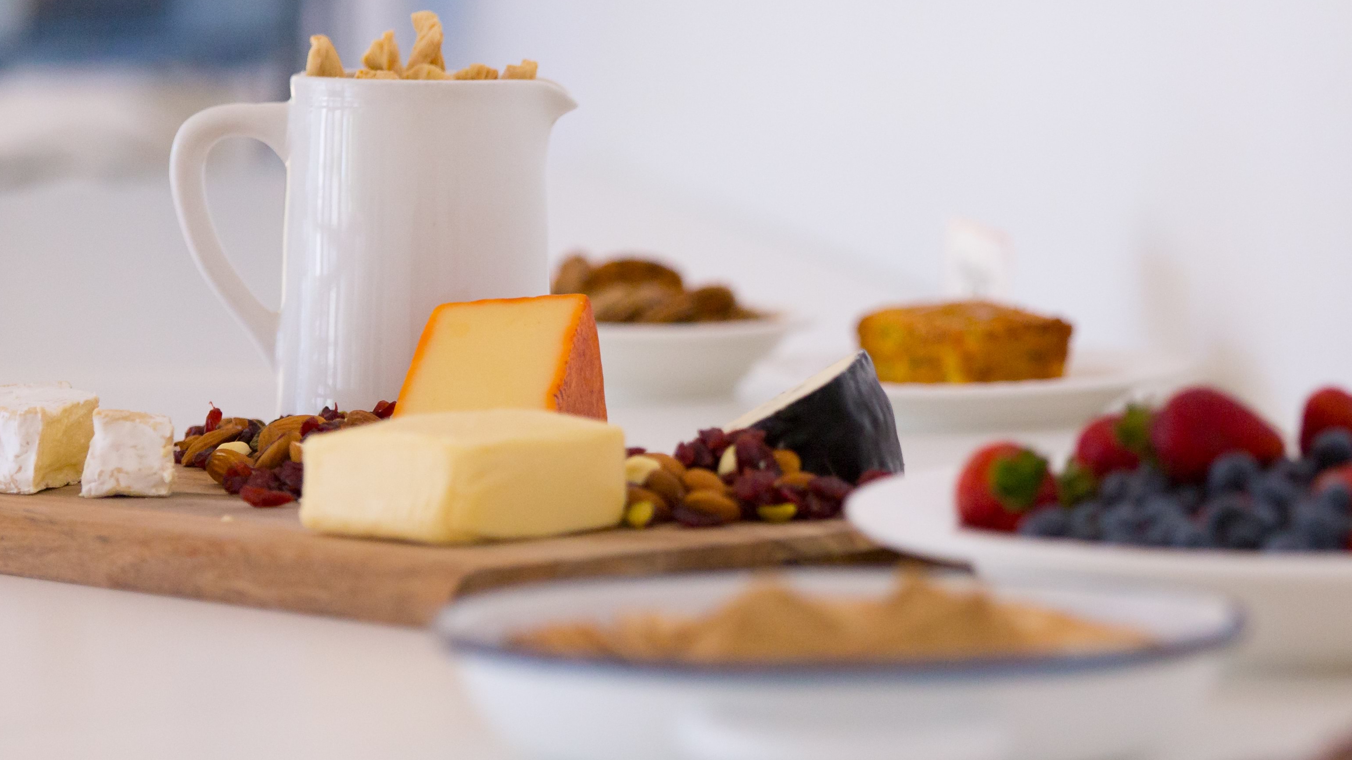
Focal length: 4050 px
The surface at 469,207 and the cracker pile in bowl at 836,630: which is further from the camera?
I'd go with the surface at 469,207.
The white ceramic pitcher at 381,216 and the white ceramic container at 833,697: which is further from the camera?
I'd go with the white ceramic pitcher.
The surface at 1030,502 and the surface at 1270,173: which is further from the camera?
I'd go with the surface at 1270,173.
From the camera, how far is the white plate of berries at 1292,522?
The depth is 1.37 m.
